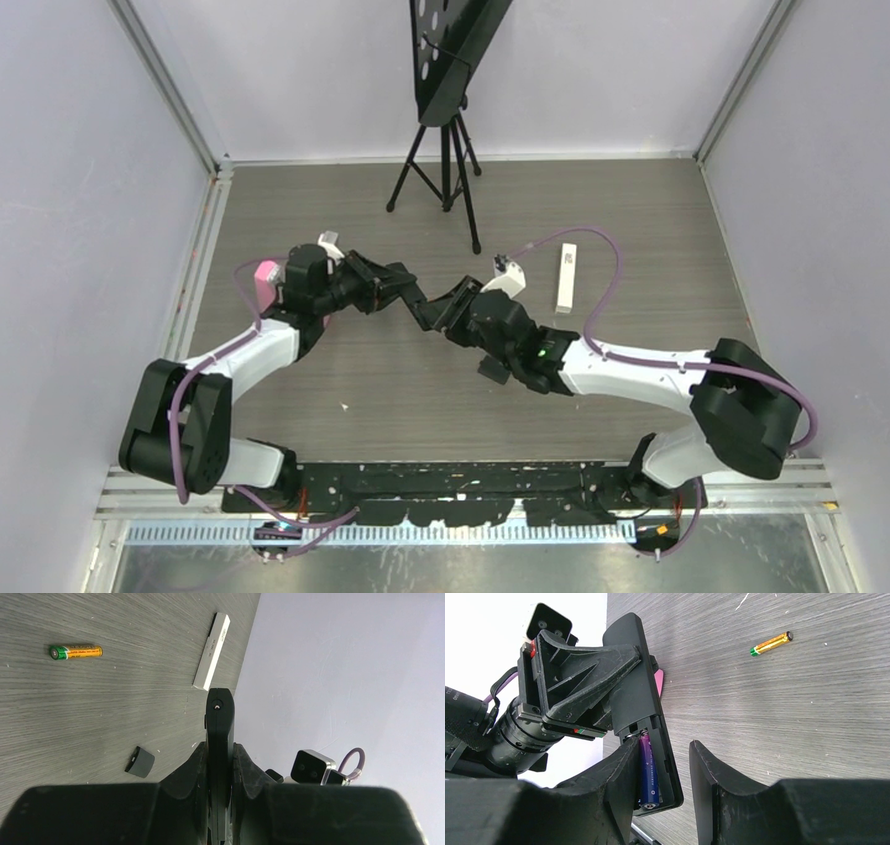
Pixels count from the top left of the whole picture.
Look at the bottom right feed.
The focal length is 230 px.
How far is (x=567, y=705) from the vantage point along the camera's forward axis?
163 mm

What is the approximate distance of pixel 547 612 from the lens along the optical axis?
237 millimetres

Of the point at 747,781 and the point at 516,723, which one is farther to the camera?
the point at 516,723

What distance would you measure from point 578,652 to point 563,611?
53.7 centimetres

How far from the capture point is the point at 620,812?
8.9 cm

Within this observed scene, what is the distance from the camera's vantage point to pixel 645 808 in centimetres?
12.6

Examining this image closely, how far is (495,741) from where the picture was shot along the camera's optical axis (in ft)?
0.724

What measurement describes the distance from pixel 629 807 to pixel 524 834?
79 mm

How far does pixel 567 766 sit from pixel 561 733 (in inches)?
20.76

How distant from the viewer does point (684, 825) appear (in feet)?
1.150

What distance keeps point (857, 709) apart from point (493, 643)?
2.257ft

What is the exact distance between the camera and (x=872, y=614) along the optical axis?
176 mm

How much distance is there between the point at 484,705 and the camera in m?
0.216

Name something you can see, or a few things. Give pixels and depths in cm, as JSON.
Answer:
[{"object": "orange-yellow battery", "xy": [771, 644], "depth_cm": 23.2}, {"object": "table", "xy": [786, 708], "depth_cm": 22.8}, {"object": "remote", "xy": [647, 693], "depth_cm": 14.8}, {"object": "purple battery", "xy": [650, 771], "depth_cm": 12.9}, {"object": "bench", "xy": [786, 724], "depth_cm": 22.8}]

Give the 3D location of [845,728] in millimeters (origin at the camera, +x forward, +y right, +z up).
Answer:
(189, 149, -7)

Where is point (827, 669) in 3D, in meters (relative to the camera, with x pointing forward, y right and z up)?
(0.200, 0.141, 0.046)

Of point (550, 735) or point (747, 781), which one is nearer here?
point (747, 781)

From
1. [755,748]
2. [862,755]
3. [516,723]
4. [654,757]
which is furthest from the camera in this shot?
[755,748]
